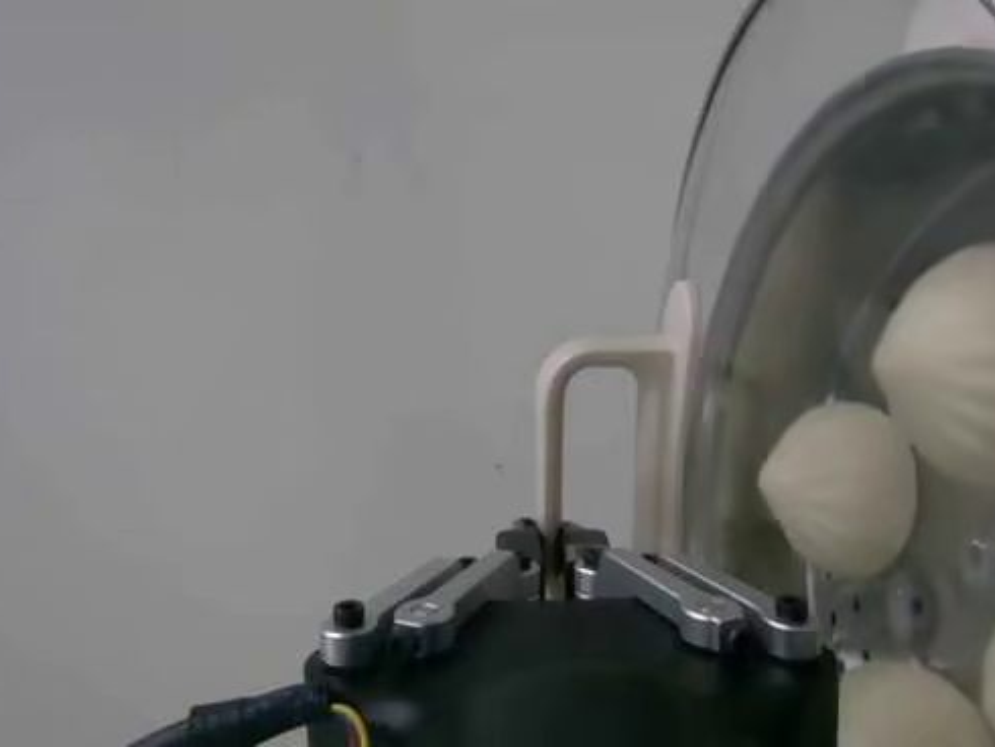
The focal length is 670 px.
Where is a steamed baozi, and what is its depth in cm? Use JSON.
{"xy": [839, 488], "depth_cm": 28.2}
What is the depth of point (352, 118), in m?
0.501
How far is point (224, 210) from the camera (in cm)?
51.4
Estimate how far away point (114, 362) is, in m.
0.534
